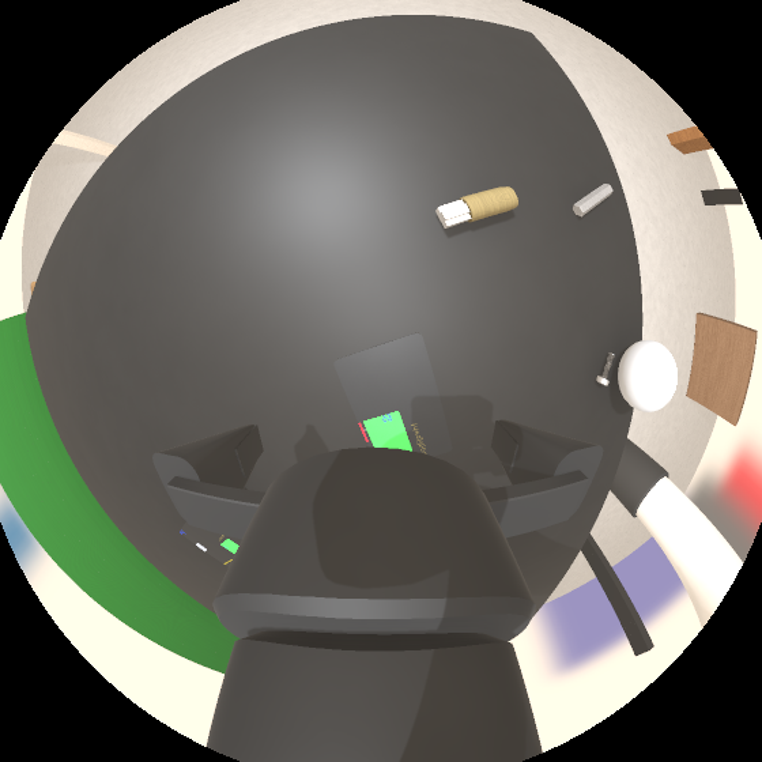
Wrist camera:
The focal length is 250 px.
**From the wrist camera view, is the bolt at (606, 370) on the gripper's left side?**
no

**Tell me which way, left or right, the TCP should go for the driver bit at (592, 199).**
right

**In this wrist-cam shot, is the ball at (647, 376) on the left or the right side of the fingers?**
right

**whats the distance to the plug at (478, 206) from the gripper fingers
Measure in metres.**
0.127 m

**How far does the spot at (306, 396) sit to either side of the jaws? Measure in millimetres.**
44 mm to the left

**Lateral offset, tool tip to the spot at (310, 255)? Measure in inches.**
1.4 in to the left

